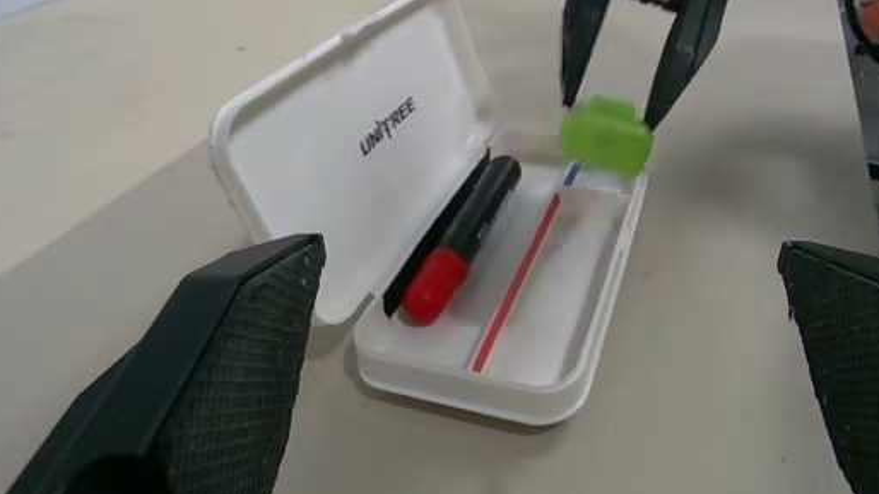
(1) Is the green marker at (x=604, y=132)'s width bigger than 6.6 cm?
Solution: No
